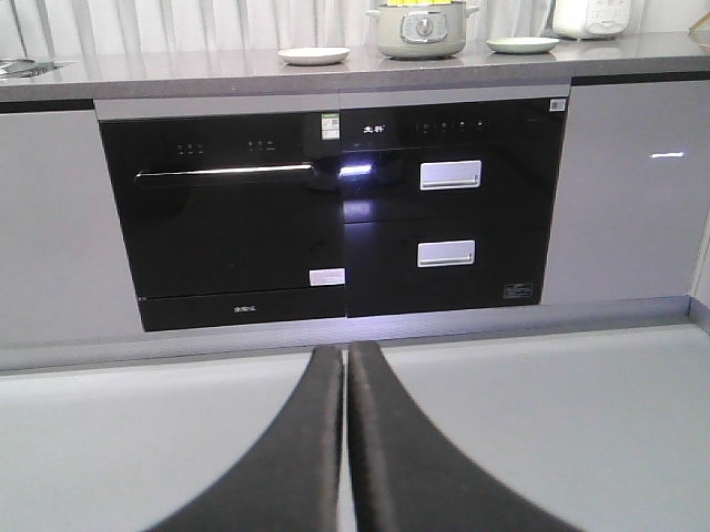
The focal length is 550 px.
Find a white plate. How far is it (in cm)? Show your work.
Location: (296, 55)
Opposite edges: (279, 56), (346, 56)
Apparent size = 346 - 279 = 67 px
Physical size ≈ 17.7 cm
Depth = focal length * physical size / apparent size = 550 * 17.7 / 67 = 145.3 cm
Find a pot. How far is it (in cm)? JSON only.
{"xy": [413, 32], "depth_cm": 139.4}
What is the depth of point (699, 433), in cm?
128.3
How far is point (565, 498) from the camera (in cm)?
113.9
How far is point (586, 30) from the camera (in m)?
1.724
